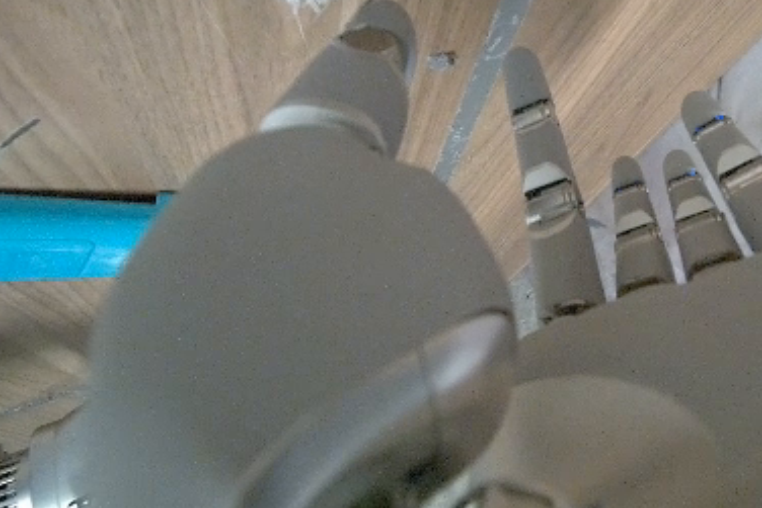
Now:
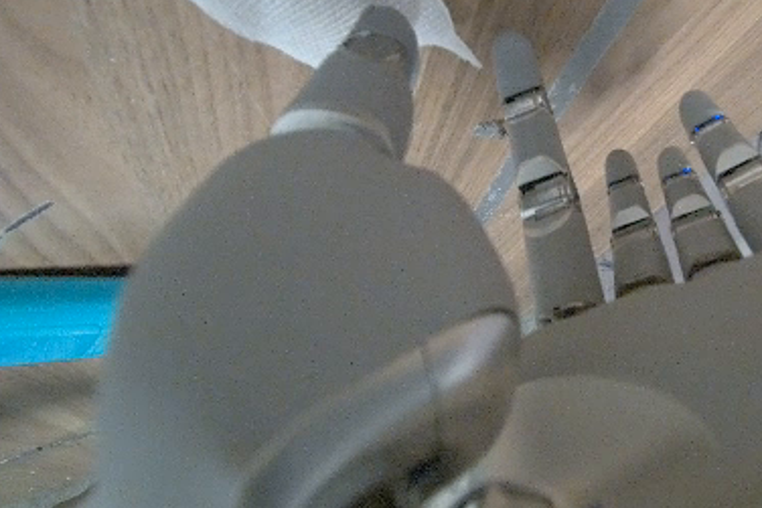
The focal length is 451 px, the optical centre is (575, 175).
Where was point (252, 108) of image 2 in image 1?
[211, 27]
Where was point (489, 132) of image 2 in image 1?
[441, 64]
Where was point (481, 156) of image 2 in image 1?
[437, 91]
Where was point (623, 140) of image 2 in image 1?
[577, 81]
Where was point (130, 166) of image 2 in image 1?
[106, 84]
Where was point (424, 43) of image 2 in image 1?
out of view
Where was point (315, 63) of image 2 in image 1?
out of view
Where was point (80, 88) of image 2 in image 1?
out of view
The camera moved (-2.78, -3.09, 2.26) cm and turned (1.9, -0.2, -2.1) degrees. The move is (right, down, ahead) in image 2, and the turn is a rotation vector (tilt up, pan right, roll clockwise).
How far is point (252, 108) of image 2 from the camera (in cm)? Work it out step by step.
Match in image 1: (211, 27)
Lens distortion: small, but non-square pixels can throw off triangulation
Depth ~ 15.6 cm
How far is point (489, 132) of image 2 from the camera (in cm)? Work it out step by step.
Match in image 1: (441, 64)
Lens distortion: small, but non-square pixels can throw off triangulation
Depth ~ 22.8 cm
